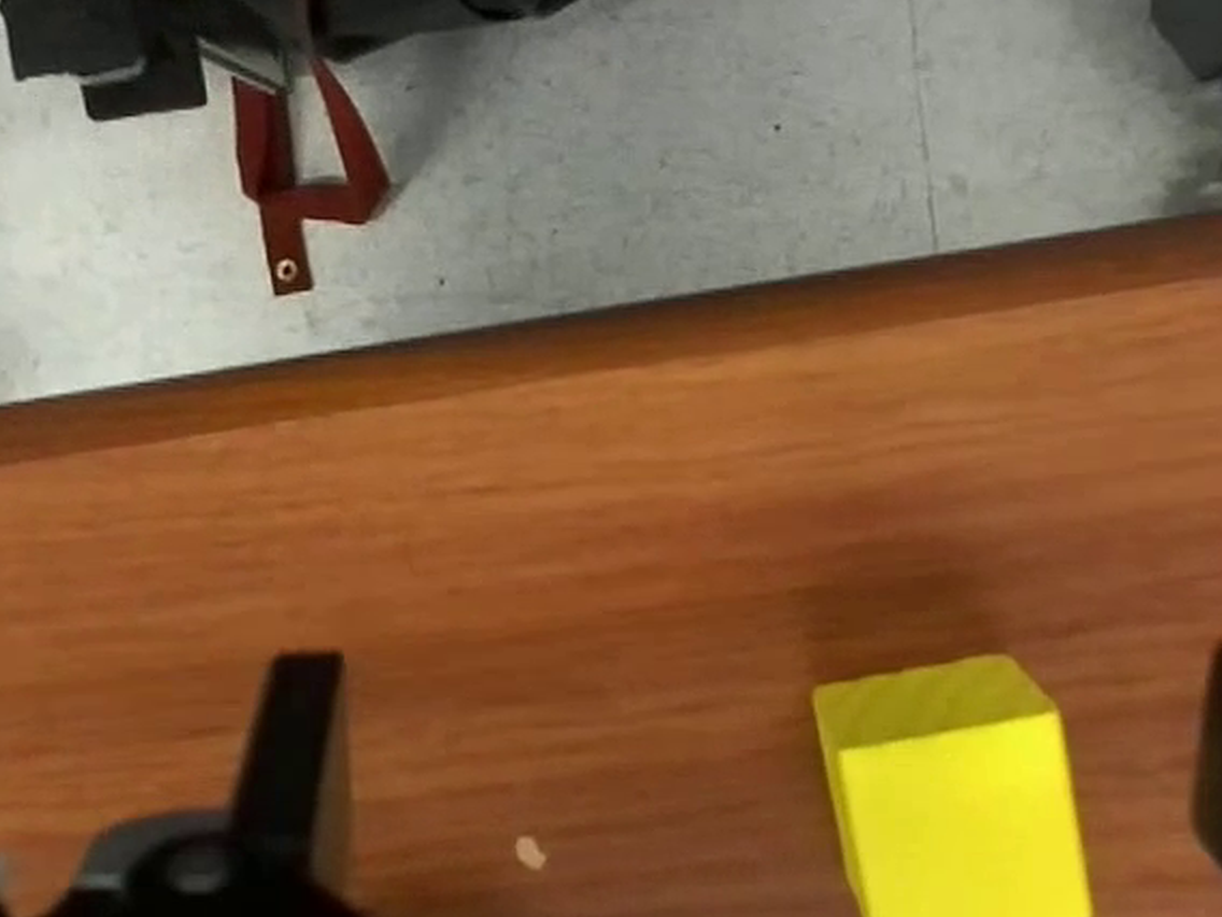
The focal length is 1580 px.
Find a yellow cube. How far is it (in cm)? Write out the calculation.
Location: (969, 829)
Edges: (838, 827), (1072, 784)
Size in the image = sqrt((1072 - 838)^2 + (827 - 784)^2) = 238 px
Physical size ≈ 3.1 cm
Depth = focal length * physical size / size in the image = 1580 * 3.1 / 238 = 20.6 cm
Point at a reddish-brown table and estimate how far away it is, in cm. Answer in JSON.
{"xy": [541, 549], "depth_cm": 23.7}
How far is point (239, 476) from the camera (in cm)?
23.9
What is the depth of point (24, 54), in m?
0.26
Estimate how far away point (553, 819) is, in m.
0.24
